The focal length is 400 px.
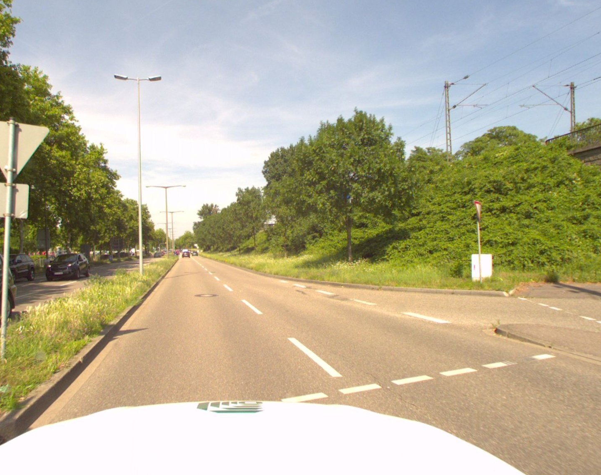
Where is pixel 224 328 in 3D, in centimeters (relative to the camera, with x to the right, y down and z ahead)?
(-146, 169, 743)

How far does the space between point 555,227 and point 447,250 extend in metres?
4.15

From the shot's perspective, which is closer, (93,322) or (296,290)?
(93,322)

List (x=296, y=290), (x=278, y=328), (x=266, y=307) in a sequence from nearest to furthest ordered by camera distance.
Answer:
(x=278, y=328) → (x=266, y=307) → (x=296, y=290)

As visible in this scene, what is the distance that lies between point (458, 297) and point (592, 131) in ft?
60.0

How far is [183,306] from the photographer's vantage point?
33.5ft

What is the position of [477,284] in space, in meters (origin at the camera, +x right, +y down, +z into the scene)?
(5.62, 1.56, 14.60)

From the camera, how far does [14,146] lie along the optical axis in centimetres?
443

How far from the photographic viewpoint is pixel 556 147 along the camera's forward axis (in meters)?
26.6

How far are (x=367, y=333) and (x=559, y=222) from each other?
51.5 ft

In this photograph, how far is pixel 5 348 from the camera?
415 centimetres

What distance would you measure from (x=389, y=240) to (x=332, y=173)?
226 inches

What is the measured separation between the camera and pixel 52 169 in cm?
2888

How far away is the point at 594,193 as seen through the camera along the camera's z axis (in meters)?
21.1

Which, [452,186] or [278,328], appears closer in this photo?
[278,328]

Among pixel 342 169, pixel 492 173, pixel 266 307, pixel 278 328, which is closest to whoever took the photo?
pixel 278 328

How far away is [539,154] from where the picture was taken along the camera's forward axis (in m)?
27.2

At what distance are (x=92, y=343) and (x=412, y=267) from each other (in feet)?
53.1

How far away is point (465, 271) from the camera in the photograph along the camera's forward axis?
17.3 m

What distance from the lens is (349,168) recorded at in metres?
20.1

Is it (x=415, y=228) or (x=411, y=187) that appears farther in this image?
(x=415, y=228)

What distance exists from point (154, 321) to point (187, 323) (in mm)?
772

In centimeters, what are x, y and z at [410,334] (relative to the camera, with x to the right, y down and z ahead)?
(175, 160, 715)
